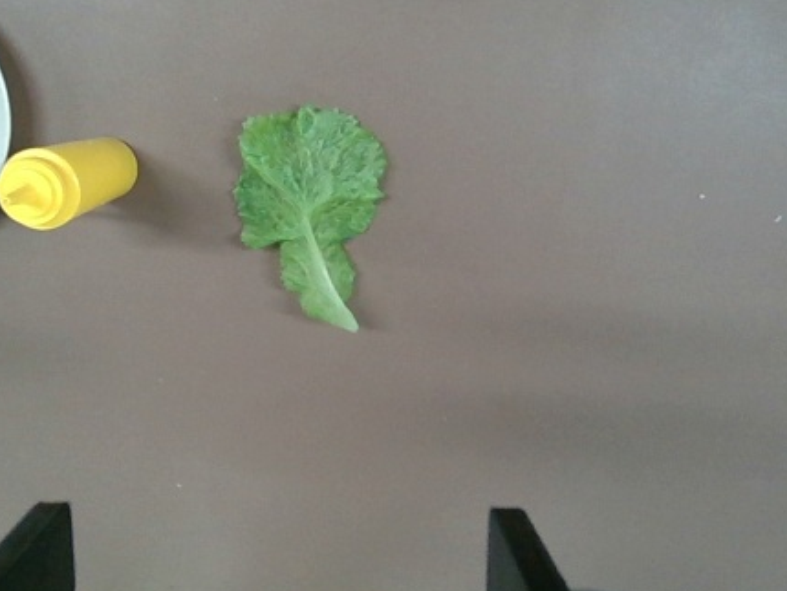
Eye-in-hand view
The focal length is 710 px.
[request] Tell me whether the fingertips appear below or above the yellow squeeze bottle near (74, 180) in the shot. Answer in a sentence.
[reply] The fingertips appear below the yellow squeeze bottle near (74, 180) in the shot.
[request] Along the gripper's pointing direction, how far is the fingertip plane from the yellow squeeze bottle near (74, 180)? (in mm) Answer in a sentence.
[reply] The gripper's remaining advance to be level with the yellow squeeze bottle near (74, 180) is 263 mm.
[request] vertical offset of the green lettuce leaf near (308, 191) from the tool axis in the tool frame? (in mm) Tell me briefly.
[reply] Go 74 mm up.
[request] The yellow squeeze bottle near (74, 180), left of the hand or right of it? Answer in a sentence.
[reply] Measured against the claw, the yellow squeeze bottle near (74, 180) lies left.
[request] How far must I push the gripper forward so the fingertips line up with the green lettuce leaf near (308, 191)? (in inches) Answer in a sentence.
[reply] In the pointing direction, the distance still to close between the jaws and the green lettuce leaf near (308, 191) is 14.9 in.
